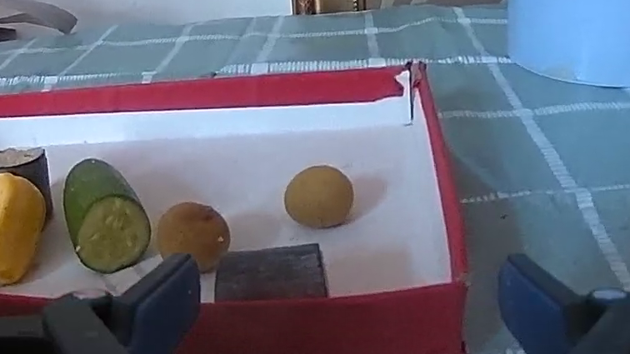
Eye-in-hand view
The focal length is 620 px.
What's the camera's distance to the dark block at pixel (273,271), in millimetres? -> 192 millimetres
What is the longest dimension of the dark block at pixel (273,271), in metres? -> 0.035 metres
